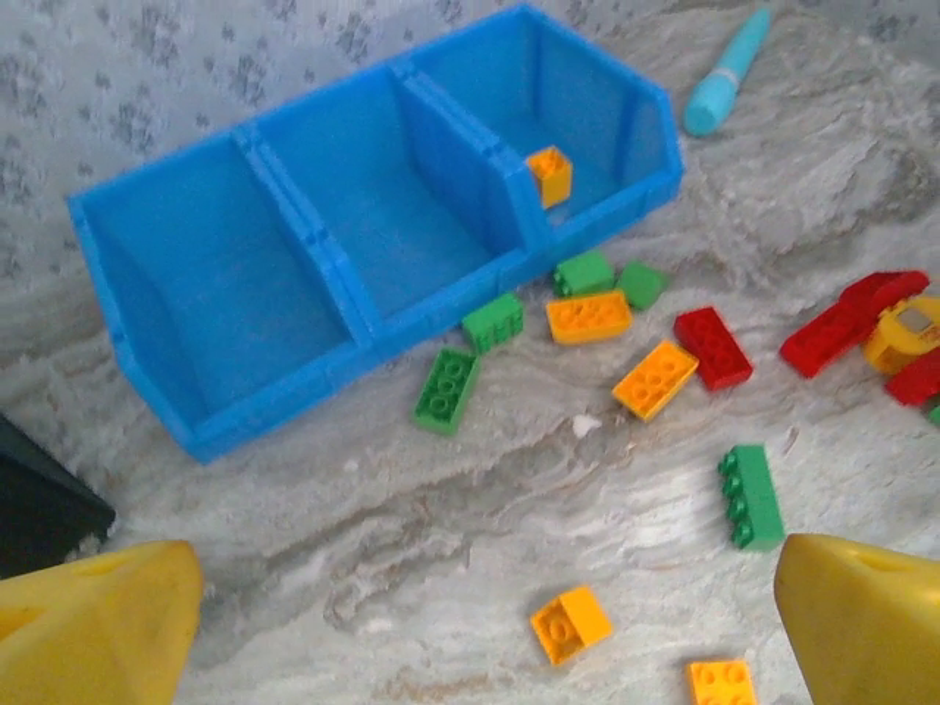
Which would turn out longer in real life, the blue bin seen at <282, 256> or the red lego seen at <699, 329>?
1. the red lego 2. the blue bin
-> 2
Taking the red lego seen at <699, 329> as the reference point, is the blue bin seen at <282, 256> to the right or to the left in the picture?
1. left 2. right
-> 1
